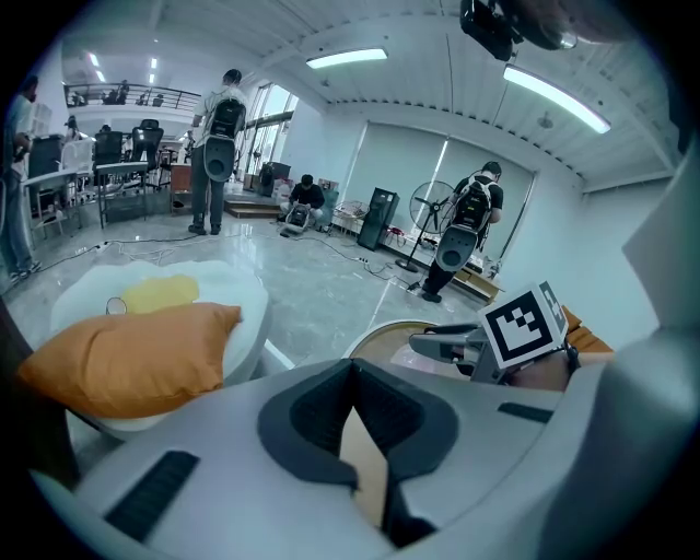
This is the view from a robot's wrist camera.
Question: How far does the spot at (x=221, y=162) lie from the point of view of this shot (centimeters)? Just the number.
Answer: 119.0

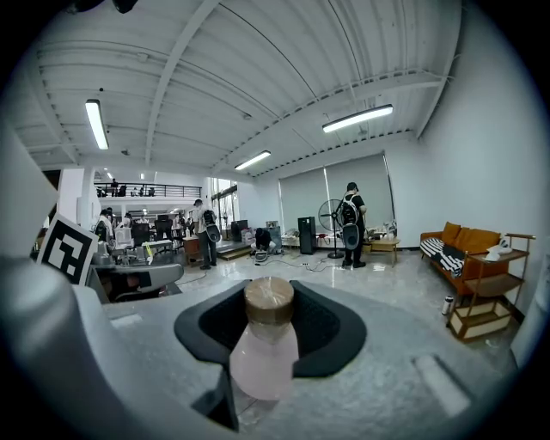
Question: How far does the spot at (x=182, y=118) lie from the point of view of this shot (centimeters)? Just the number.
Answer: 152.1

